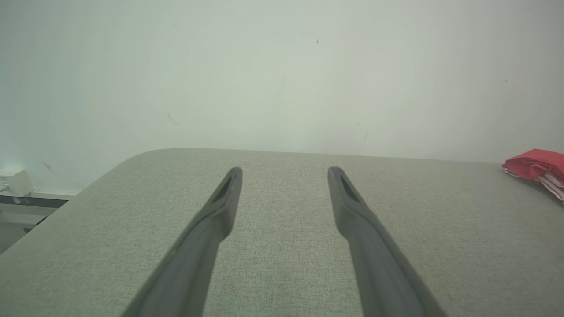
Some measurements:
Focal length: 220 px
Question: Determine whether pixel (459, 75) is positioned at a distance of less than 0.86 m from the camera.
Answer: Yes

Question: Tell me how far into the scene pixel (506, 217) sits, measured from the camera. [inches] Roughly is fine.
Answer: 12 in from the camera.

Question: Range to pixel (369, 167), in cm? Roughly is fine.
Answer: Its depth is about 43 cm.

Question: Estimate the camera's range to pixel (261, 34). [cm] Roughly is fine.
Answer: 54 cm or so.

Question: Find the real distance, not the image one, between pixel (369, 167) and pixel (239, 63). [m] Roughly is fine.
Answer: Roughly 0.43 m in a straight line.

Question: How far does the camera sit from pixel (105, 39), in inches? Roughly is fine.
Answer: Around 21 in.

